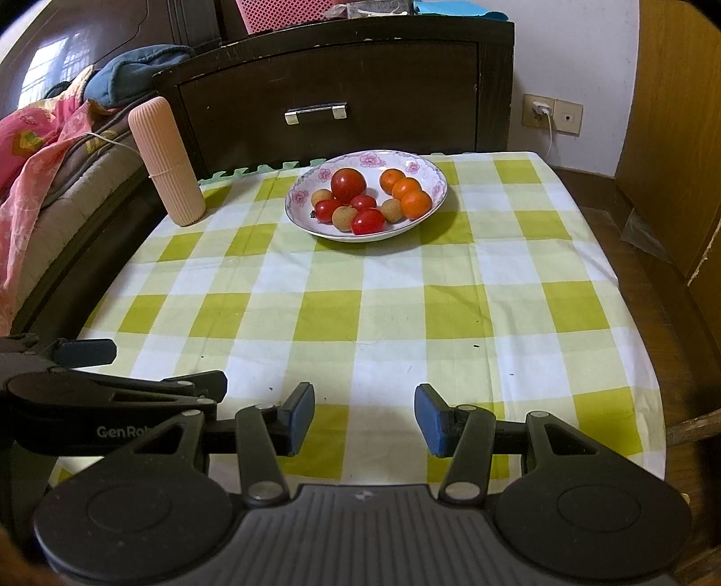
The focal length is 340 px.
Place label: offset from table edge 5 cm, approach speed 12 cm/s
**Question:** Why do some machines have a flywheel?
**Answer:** A flywheel stores rotational energy and helps keep the machine's speed steady.

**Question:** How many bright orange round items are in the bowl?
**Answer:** Three

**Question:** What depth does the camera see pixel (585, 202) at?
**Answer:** 81.8 centimeters

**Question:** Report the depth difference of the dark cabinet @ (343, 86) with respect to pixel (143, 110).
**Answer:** 10.5 centimeters

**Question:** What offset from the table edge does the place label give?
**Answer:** 5 cm

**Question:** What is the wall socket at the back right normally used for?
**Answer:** Supplying electricity to devices

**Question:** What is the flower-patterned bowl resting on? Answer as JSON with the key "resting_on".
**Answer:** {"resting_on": "yellow-green and white checkered cloth"}

